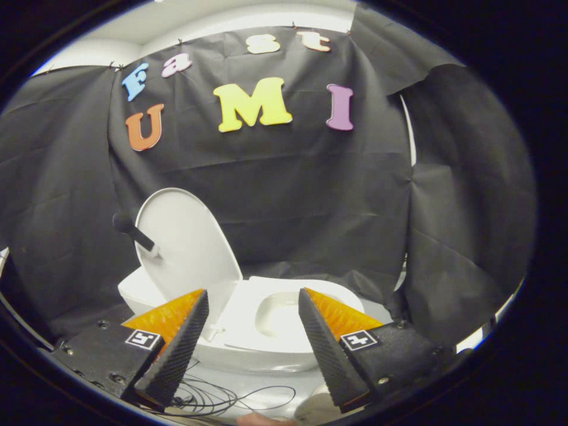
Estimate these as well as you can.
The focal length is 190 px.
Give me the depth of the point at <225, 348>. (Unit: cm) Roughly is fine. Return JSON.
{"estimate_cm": 37}
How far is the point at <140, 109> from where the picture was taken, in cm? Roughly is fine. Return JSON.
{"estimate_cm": 84}
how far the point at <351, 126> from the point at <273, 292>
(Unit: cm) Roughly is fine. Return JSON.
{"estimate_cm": 94}
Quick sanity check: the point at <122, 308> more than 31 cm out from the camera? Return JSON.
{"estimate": true}
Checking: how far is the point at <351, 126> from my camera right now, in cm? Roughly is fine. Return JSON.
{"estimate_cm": 85}
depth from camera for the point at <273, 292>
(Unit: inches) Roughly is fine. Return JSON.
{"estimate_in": 24}
